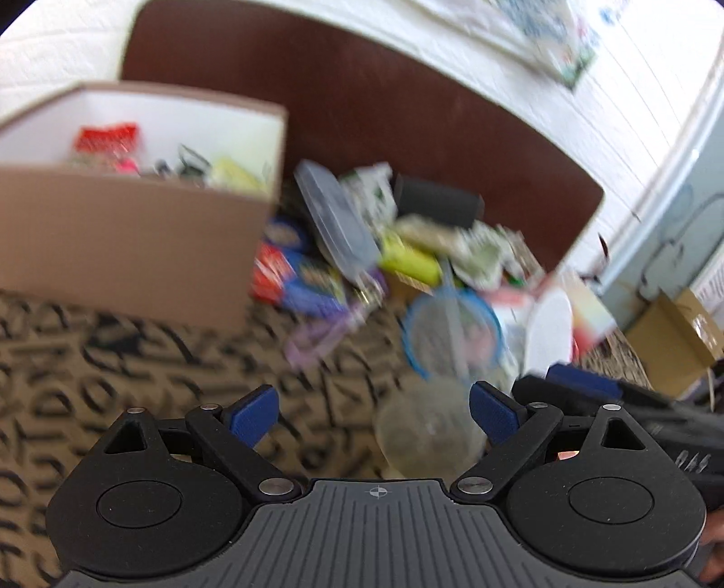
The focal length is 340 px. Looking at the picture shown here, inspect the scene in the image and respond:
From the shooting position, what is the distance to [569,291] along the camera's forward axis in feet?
1.218

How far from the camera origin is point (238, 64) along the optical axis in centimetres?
30.1

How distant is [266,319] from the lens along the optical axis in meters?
0.272

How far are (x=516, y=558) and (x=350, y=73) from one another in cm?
45.2

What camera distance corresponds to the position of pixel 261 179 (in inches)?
15.54

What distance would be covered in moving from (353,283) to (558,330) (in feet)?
0.743

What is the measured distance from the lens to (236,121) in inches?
13.58

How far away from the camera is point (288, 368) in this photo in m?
0.247

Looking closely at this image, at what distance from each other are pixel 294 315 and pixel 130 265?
147 millimetres

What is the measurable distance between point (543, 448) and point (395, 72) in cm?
43.8

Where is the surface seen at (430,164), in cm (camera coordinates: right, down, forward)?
(8.1, -20.8, 46.0)

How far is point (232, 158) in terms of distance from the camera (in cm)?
37.5

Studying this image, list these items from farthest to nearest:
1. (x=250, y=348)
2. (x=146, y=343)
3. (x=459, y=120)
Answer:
1. (x=459, y=120)
2. (x=250, y=348)
3. (x=146, y=343)

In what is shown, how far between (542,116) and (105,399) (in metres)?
0.667

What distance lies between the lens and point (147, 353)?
199 mm

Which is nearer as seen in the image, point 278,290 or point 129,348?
point 129,348

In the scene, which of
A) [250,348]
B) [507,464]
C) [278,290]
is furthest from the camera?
[278,290]

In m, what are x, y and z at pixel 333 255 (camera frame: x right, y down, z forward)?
(-0.037, -0.046, 0.302)

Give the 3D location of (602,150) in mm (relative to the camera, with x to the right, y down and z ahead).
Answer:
(471, -324, 527)

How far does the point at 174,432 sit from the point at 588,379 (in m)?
0.235

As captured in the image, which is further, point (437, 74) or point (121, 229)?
point (437, 74)

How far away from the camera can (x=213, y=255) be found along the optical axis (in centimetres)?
19.0
